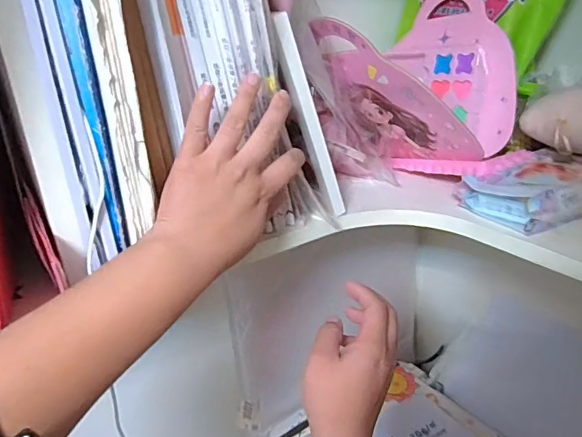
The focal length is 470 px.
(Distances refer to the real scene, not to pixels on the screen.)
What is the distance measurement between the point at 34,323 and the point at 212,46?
232mm

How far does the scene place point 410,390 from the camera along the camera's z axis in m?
0.765

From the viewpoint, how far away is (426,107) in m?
0.471

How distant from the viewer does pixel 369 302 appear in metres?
0.385

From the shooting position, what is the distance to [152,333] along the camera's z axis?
294mm

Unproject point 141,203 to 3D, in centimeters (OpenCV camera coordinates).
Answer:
(-10.4, -1.1, 33.3)

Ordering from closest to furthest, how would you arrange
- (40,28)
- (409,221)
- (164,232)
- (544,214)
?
1. (40,28)
2. (164,232)
3. (544,214)
4. (409,221)

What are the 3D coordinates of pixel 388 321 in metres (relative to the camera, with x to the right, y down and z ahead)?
(0.082, 0.086, 0.390)

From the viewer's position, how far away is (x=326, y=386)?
34.5 cm

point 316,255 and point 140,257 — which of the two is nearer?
point 140,257

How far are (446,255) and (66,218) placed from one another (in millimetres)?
720

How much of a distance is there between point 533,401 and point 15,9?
825 millimetres

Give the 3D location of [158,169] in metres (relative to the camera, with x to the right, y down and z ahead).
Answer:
(-0.100, -0.037, 0.362)

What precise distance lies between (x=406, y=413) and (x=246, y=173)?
508mm

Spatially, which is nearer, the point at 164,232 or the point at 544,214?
the point at 164,232

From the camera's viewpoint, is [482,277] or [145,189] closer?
[145,189]

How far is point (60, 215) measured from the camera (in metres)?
0.326

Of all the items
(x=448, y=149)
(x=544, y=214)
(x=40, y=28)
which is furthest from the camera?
(x=448, y=149)

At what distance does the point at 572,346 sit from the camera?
70.8 cm

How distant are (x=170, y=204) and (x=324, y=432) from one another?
19.7 centimetres

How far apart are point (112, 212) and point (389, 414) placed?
0.536 m

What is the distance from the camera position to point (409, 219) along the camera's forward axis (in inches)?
18.43

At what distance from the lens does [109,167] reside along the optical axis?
31.6 cm
